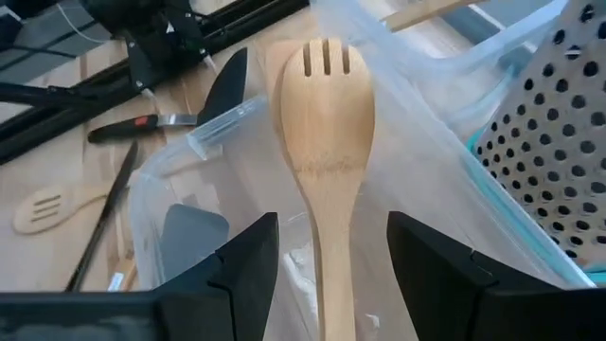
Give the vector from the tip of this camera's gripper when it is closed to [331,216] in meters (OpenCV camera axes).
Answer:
(0.004, 0.011, 0.088)

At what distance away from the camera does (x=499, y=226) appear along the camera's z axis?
27.7cm

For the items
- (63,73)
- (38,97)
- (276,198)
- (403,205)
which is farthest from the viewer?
(63,73)

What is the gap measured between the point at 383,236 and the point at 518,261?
11.5cm

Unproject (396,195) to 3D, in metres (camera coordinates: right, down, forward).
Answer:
(0.089, 0.025, 0.313)

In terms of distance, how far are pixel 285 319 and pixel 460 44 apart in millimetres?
376

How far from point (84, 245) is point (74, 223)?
0.141 feet

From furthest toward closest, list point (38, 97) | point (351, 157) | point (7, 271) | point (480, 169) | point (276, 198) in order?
point (38, 97), point (7, 271), point (276, 198), point (480, 169), point (351, 157)

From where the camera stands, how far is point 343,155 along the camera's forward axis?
7.67 inches

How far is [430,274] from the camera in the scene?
0.248 ft

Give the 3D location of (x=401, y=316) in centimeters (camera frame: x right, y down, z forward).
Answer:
(8.0, 12.6, 26.3)

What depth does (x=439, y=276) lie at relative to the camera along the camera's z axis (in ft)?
0.236

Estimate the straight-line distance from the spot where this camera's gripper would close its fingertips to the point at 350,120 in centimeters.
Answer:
9.9

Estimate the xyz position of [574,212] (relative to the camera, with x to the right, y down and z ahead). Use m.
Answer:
(0.172, 0.027, 0.196)

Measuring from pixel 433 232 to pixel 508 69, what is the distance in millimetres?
347

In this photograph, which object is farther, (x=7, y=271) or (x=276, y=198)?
(x=7, y=271)

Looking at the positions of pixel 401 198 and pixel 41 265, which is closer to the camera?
pixel 401 198

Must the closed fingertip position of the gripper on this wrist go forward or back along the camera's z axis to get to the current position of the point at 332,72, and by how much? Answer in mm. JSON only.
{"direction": "forward", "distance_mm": 87}

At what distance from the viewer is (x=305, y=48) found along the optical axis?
0.202m

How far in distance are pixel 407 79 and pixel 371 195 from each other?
0.467 feet

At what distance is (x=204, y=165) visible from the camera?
39.0cm

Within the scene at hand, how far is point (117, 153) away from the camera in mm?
434

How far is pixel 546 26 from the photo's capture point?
0.177 metres

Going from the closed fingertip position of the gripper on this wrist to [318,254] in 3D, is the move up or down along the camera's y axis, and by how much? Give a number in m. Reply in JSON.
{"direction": "down", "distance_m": 0.037}

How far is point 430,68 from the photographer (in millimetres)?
196

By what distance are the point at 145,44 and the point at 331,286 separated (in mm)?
430
